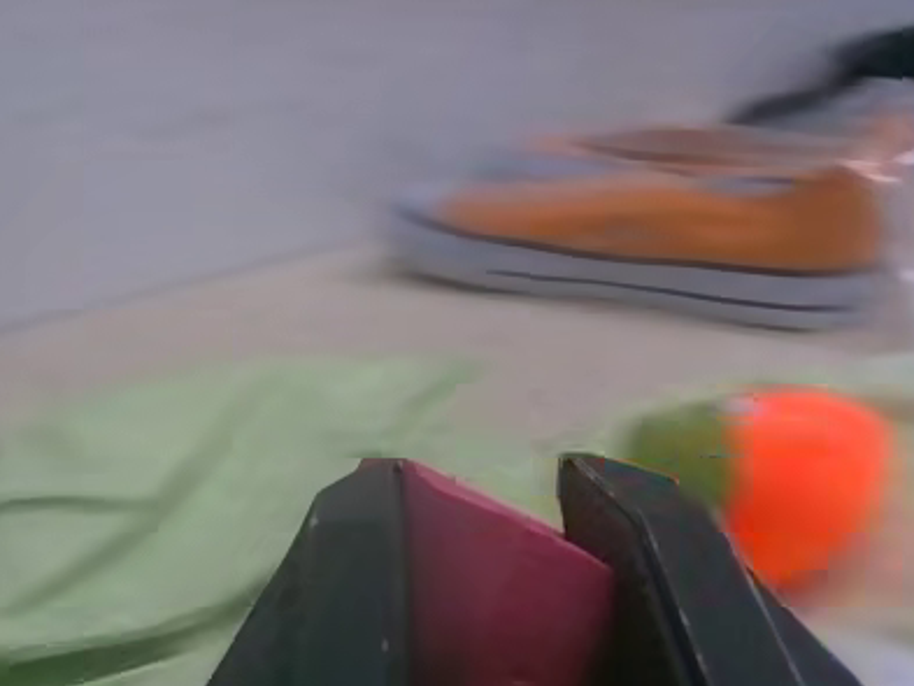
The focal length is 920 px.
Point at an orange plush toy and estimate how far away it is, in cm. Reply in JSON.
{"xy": [750, 466], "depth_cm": 24.4}
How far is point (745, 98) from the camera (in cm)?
84.5
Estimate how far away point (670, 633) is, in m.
0.067
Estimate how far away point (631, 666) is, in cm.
7.1
